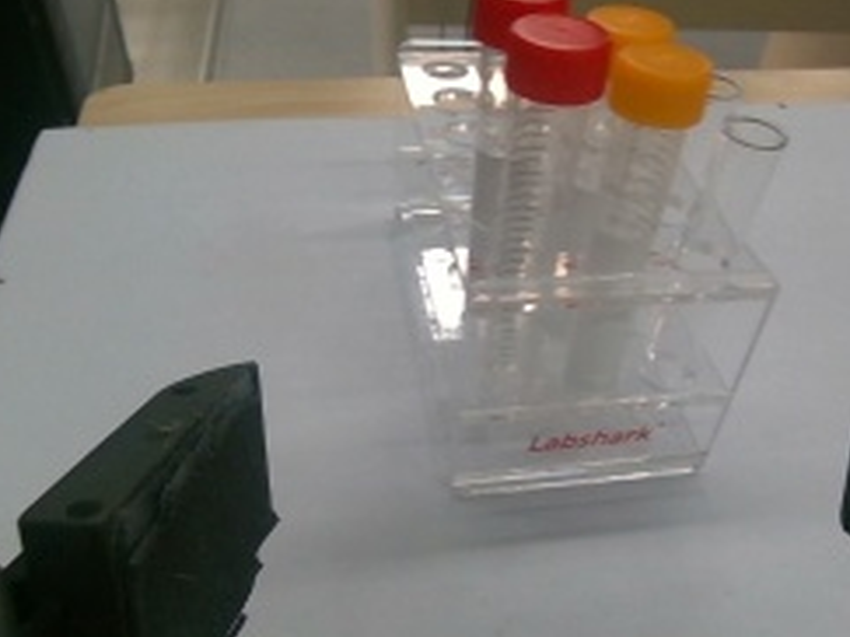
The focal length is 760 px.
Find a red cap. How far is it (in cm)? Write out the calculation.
Pixel: (557, 43)
Opposite edges: (508, 59), (606, 59)
Apparent size = 606 - 508 = 98 px
True size ≈ 1.9 cm
Depth = focal length * true size / apparent size = 760 * 1.9 / 98 = 14.7 cm
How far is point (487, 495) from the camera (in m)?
0.225
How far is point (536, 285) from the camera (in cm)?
17.9
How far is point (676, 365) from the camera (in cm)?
20.7
